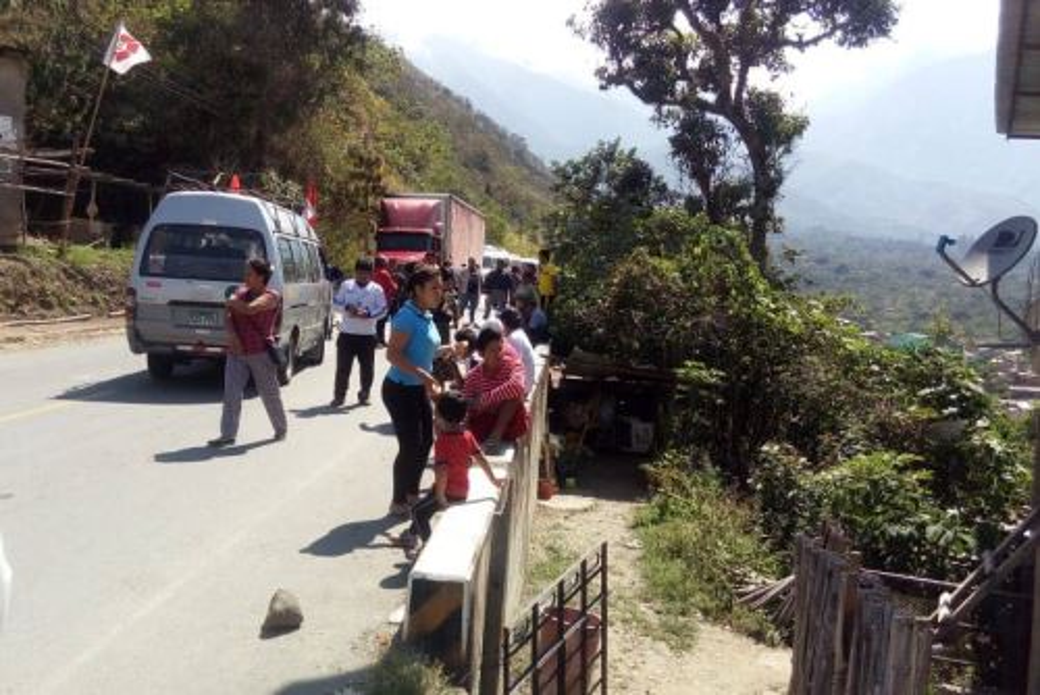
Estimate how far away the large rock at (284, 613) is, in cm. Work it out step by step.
Edges: (281, 588), (281, 634)
Actual size ≈ 23.5 cm
Size in the image = 634 - 588 = 46 px
Focal length ≈ 1070 px
Distance from the camera = focal length · actual size / size in the image = 1070 · 23.5 / 46 = 546.6 cm
